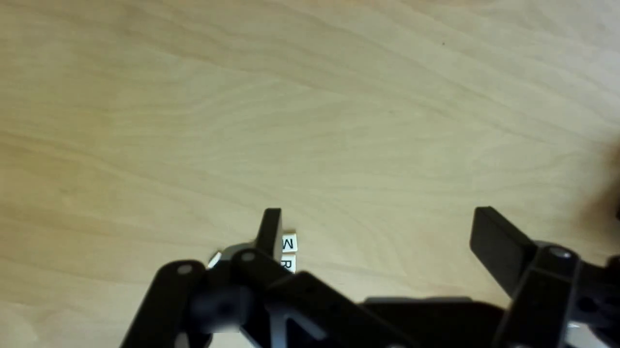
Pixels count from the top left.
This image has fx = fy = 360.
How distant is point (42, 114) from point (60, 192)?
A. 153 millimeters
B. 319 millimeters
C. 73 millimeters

C

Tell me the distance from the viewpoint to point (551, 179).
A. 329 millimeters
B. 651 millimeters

A

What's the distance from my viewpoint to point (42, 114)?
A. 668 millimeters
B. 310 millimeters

B

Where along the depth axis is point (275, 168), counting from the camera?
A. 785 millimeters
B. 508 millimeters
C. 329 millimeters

C

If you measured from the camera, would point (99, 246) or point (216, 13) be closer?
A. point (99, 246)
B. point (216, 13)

B

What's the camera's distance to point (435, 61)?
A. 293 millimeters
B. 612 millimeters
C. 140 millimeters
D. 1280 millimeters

A

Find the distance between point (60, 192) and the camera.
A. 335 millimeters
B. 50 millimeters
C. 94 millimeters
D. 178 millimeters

A

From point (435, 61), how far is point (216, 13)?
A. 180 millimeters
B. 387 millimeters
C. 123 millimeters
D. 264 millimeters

A

